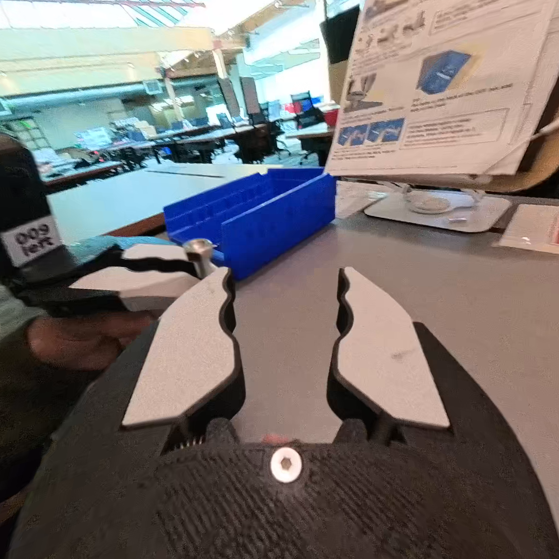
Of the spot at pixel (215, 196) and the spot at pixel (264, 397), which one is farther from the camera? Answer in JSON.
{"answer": "spot at pixel (215, 196)"}

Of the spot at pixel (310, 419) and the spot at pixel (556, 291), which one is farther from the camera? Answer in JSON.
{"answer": "spot at pixel (556, 291)"}

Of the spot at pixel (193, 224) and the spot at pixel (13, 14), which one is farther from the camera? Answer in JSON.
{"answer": "spot at pixel (13, 14)"}

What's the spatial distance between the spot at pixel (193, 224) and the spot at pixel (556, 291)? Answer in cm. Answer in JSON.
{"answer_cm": 56.7}

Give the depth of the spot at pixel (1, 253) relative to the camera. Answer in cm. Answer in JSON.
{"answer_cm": 18.6}

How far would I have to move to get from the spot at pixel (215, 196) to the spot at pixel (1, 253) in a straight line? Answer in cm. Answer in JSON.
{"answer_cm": 41.3}

